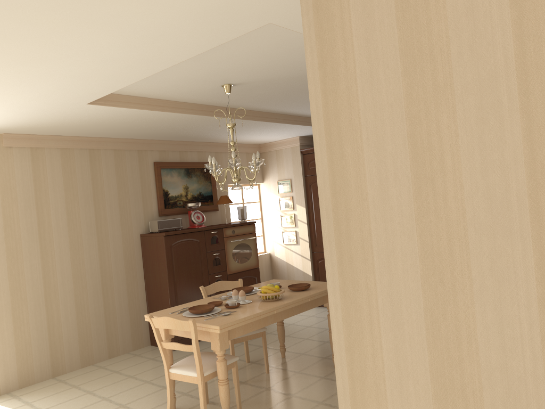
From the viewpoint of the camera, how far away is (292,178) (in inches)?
276

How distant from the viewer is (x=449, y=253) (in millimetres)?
1393

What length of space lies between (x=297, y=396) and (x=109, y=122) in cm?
304

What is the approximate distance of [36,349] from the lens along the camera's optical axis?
4.73 meters

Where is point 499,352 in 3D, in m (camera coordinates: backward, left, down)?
(-1.32, -0.63, 0.41)

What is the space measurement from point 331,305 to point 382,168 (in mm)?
528

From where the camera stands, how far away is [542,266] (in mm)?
1233

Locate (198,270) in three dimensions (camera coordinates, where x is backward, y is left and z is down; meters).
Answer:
(-5.72, 0.90, 0.80)

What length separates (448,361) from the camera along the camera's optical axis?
1.42 m

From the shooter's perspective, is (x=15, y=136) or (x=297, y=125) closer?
(x=15, y=136)

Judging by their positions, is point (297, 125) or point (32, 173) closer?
point (32, 173)

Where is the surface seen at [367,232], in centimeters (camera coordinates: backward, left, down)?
(-157, -32, 9)

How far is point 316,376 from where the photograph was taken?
13.8 feet

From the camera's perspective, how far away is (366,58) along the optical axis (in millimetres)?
1534

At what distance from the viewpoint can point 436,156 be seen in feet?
4.60

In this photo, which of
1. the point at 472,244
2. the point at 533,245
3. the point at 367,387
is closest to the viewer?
the point at 533,245

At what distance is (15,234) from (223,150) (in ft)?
9.90

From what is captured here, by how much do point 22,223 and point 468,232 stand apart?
4.55 m

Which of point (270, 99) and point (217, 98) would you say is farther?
point (270, 99)

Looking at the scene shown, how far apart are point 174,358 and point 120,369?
0.56m

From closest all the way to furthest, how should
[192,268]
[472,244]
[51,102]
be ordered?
1. [472,244]
2. [51,102]
3. [192,268]

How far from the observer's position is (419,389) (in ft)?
4.87

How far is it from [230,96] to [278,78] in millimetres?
658
